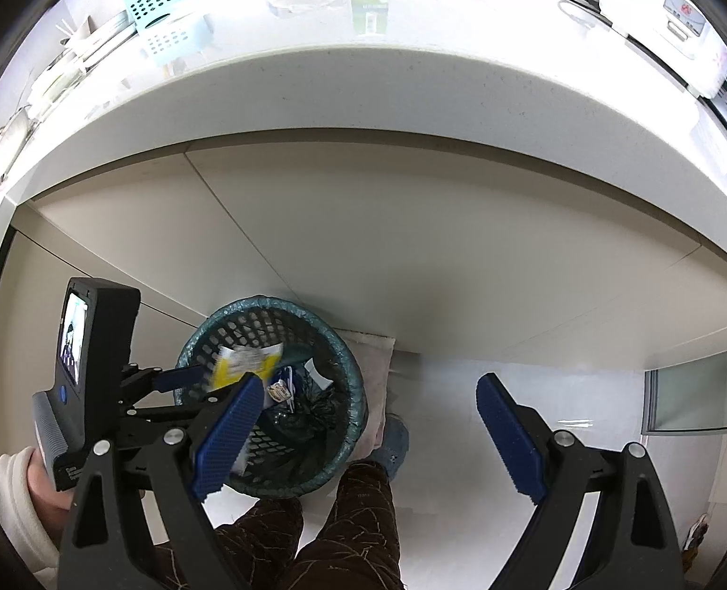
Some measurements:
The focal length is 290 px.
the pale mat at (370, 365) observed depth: 57 centimetres
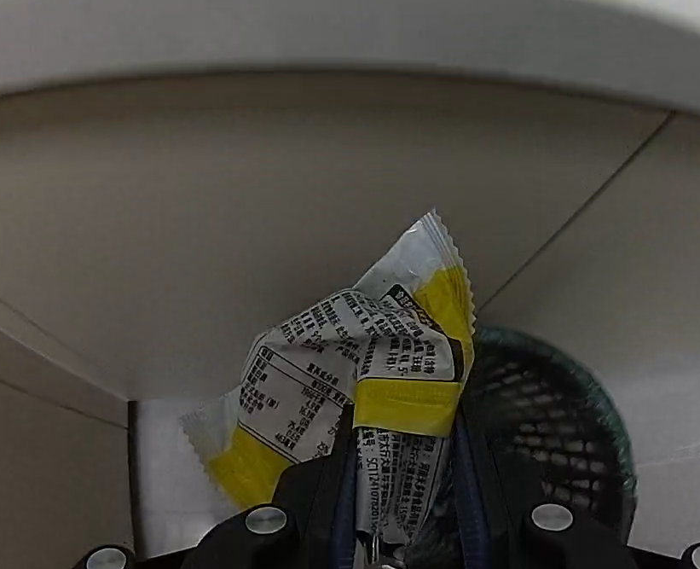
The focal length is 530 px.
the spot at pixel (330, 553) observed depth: 7 centimetres
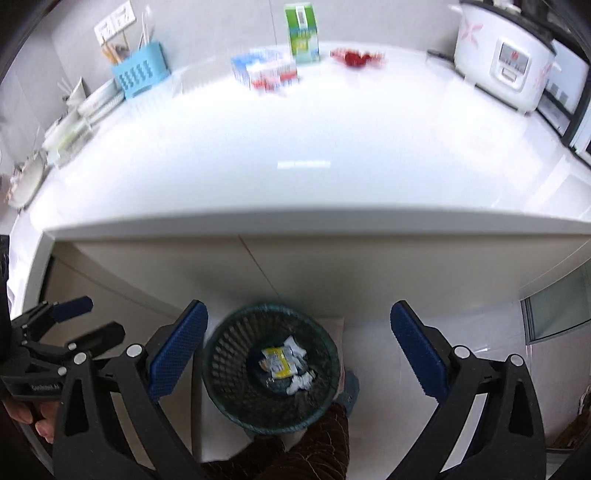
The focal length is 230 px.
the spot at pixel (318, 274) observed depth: 32 centimetres
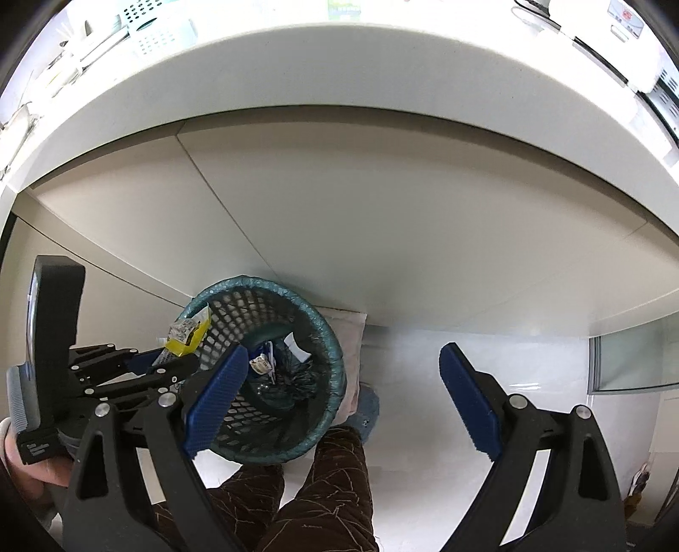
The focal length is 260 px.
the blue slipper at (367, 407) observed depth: 72 centimetres
